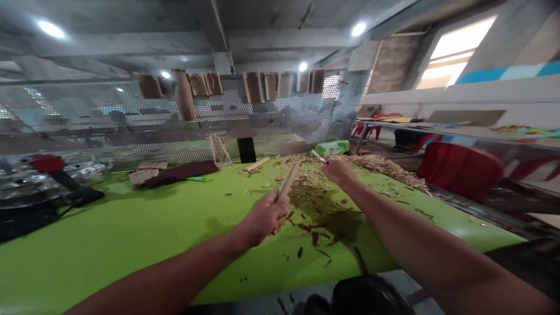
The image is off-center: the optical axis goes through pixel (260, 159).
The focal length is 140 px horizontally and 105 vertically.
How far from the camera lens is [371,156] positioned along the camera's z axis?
0.646 meters

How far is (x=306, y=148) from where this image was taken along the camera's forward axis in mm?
864

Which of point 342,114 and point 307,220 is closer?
point 307,220

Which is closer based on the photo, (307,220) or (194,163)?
(307,220)

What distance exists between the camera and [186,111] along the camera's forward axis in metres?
0.545

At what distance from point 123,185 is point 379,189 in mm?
956

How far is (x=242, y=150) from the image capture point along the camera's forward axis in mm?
717

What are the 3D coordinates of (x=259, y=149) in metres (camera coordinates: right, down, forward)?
(-0.005, -0.093, 0.932)

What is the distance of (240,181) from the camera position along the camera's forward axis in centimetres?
55.0

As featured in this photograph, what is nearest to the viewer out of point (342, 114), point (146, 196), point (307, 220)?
point (307, 220)

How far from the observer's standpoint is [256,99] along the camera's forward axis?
59.1 centimetres

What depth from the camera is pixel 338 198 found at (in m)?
0.421

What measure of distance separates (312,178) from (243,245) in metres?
0.400

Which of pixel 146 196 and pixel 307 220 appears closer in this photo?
pixel 307 220

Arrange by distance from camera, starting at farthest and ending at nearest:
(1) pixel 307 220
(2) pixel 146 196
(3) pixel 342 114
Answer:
1. (3) pixel 342 114
2. (2) pixel 146 196
3. (1) pixel 307 220

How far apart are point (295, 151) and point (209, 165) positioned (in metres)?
0.507

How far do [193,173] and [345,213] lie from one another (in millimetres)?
605

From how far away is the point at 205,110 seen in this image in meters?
5.929

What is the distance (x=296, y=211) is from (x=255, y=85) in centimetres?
62.6

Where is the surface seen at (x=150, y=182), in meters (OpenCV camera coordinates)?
(-0.444, 0.121, 0.560)

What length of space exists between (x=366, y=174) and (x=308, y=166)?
0.225 meters

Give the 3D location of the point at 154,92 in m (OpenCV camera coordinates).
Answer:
(-0.389, -0.329, 0.512)

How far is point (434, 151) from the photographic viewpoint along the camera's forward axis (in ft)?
3.181
